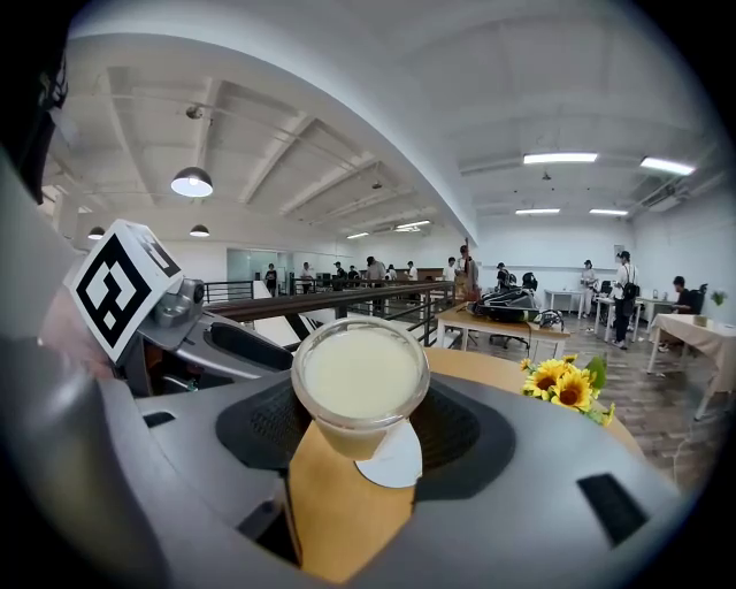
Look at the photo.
How far off is the spot at [452, 315] from whoever took this picture? Round it. Tell me briefly. Answer: 1.4 meters from the camera.
Check the photo: how much farther is the spot at [323, 129] than the cup at [359, 376]? Round it. Tell me briefly. Answer: About 2.4 meters.
What's the distance to the spot at [309, 166] from the camera position? Round it. Tell me briefly. Answer: Estimated at 3.5 meters.
When you look at this picture and think about how far things are from the camera, which would you say is nearer, the spot at [360, 362] or the spot at [336, 146]? Tell me briefly. Answer: The nearer one is the spot at [360, 362].
Estimate depth: the spot at [500, 343]. Round it. Tell me briefly. Answer: Estimated at 2.4 meters.
